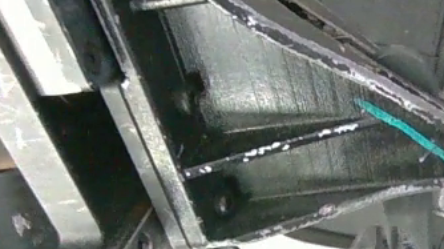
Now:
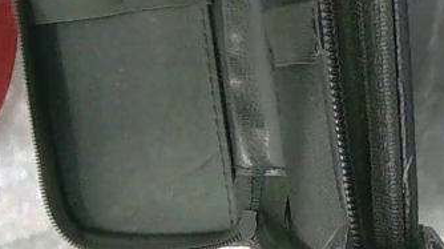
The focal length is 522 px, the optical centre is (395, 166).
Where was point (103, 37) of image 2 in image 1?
hidden
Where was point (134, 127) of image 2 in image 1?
hidden
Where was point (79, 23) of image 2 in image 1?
hidden
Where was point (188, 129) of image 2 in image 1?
hidden
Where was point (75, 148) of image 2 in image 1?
hidden
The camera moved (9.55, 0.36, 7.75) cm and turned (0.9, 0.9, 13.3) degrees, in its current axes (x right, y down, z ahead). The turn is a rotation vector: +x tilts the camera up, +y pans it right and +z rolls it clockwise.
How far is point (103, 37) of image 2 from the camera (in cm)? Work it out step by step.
In image 1: hidden, so can't triangulate
Depth by eye ≈ 21.2 cm
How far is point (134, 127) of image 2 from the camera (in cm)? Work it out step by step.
In image 1: hidden, so can't triangulate
Depth by eye ≈ 21.8 cm
